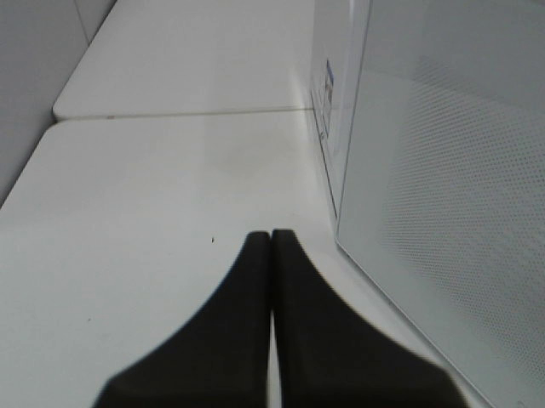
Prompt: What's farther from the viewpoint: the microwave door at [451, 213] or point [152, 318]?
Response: Point [152, 318]

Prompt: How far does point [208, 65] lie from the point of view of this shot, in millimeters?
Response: About 653 mm

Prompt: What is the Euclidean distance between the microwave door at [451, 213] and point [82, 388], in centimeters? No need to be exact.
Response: About 26 cm

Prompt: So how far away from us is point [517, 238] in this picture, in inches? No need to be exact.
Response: About 8 in

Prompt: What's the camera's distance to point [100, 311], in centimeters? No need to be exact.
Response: About 33 cm

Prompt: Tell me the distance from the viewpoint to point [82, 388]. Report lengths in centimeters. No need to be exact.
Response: About 28 cm

